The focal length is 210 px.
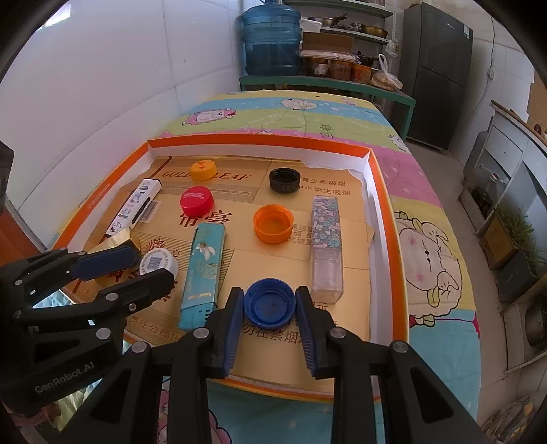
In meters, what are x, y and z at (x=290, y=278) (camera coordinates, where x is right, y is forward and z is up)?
(0.013, 0.141, -0.027)

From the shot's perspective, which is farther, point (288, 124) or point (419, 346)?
point (288, 124)

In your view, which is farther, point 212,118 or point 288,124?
point 212,118

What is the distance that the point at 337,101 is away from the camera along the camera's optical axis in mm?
446

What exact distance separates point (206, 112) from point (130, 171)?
277 millimetres

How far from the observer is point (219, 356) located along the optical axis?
0.230ft

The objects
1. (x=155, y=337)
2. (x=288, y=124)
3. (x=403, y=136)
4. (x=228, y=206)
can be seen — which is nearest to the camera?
(x=155, y=337)

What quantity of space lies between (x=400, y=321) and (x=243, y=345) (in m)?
0.092

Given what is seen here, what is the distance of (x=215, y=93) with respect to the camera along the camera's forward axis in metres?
0.581

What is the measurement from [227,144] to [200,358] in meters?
0.231

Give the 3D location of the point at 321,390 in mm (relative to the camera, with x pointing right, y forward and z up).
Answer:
(29, 94, -86)

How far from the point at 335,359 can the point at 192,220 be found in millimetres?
154

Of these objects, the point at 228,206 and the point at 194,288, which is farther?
the point at 228,206

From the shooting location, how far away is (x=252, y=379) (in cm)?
10.1

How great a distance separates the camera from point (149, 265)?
13.4 cm

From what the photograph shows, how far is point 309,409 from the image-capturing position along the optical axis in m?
0.087

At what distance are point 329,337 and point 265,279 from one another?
0.189 ft

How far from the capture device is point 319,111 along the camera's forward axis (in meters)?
0.375

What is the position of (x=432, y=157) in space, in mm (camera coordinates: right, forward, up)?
(1439, 1354, 728)

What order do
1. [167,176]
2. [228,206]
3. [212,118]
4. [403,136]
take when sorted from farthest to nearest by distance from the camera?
[403,136]
[212,118]
[167,176]
[228,206]

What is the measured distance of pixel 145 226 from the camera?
0.173 metres

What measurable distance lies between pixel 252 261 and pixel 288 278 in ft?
0.094

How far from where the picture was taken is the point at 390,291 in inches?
4.46
